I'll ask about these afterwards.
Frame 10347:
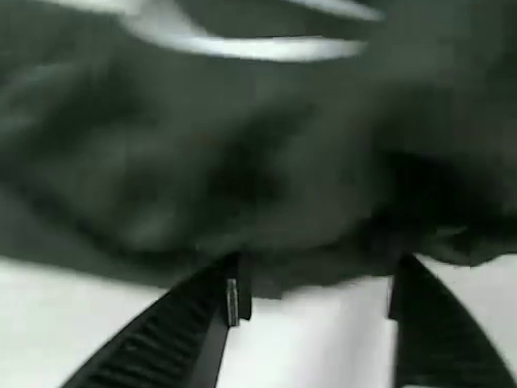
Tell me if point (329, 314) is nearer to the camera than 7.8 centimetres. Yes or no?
no

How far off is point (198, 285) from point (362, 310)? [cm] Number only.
6.2

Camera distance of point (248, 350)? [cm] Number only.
15.6

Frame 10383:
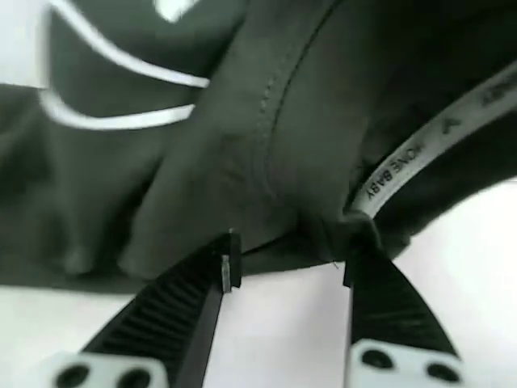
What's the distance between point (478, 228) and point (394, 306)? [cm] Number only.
7.3

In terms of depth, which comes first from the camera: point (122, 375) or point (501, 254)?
point (122, 375)

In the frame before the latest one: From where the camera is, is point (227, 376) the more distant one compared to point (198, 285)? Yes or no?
yes

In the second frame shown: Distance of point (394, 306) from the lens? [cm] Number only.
9.2

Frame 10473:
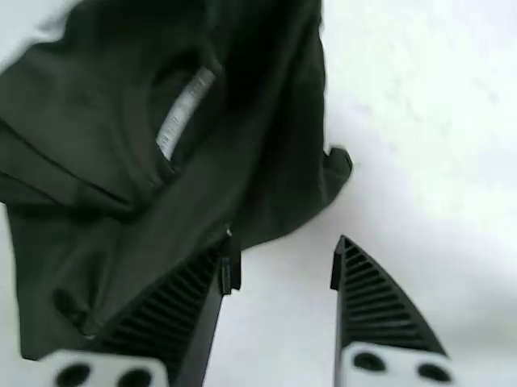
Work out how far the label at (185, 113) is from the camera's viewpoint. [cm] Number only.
24.0

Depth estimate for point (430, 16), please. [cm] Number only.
23.8

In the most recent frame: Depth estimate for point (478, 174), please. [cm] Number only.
24.8

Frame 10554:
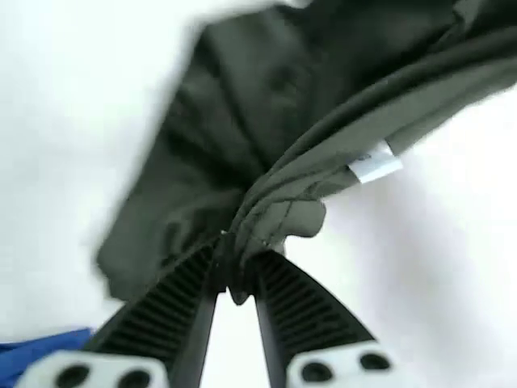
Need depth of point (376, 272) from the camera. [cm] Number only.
27.2

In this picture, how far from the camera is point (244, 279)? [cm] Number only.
12.6

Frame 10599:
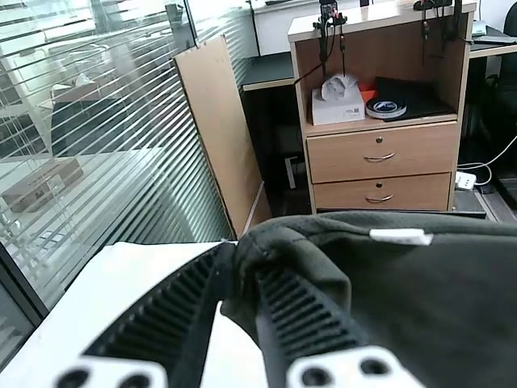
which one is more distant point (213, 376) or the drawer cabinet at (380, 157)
drawer cabinet at (380, 157)

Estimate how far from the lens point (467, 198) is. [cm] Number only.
178.3

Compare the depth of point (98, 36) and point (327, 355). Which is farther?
point (98, 36)

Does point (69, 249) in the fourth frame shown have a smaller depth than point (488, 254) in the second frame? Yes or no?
no

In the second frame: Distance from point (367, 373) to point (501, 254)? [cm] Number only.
10.4

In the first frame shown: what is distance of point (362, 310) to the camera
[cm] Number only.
15.0

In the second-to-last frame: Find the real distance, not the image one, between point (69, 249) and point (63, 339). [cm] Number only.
6.7

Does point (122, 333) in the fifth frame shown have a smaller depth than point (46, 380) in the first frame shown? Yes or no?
yes

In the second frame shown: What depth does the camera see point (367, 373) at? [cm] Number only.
7.1

